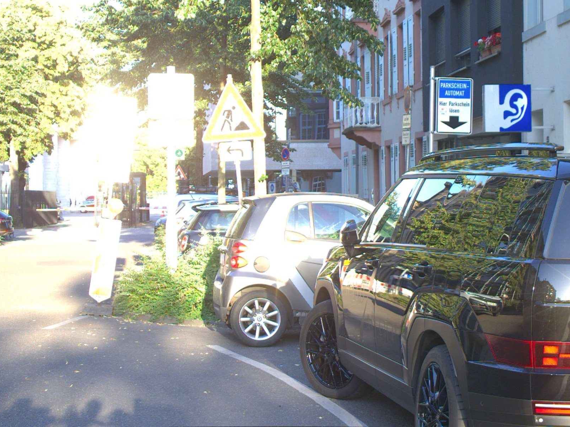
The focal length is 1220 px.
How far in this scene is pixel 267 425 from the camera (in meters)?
8.08

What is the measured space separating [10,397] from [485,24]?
18.4 meters

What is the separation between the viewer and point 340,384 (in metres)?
8.83

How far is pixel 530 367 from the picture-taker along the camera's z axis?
5318mm

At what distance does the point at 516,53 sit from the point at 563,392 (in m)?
18.5

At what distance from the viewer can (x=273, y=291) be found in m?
12.4

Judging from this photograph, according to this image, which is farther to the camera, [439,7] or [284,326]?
[439,7]

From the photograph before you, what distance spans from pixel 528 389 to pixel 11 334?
9.17 m

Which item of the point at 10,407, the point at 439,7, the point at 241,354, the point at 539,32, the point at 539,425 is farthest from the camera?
the point at 439,7

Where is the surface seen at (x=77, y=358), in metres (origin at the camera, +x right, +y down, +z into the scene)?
(-1.94, 1.34, 11.36)

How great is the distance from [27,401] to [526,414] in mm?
4499

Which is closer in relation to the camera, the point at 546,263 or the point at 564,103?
the point at 546,263

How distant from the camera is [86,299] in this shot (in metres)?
18.7

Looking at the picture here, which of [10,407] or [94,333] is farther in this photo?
[94,333]

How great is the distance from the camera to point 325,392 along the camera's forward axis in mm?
8993

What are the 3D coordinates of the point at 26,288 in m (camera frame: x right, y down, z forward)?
(-4.46, 1.29, 21.03)

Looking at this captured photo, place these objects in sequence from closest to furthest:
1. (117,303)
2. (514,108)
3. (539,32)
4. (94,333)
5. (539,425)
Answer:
(539,425), (94,333), (117,303), (514,108), (539,32)

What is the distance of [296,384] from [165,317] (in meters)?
5.52

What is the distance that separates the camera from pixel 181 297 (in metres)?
15.0

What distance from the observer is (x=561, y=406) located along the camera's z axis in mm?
5272

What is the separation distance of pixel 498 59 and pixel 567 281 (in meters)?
19.7

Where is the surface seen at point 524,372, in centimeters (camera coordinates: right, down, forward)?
(104, 68, 531)

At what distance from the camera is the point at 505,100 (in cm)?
2066
